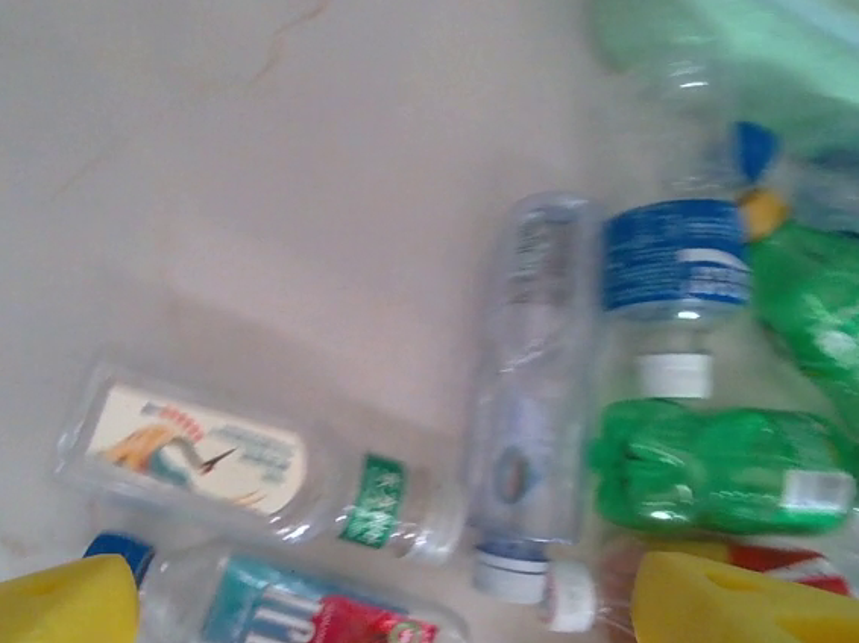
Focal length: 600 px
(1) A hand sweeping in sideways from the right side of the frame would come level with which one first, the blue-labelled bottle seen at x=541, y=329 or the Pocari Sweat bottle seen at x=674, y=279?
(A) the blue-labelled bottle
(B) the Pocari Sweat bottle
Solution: B
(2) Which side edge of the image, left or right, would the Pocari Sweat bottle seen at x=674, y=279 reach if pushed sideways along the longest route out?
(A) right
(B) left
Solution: B
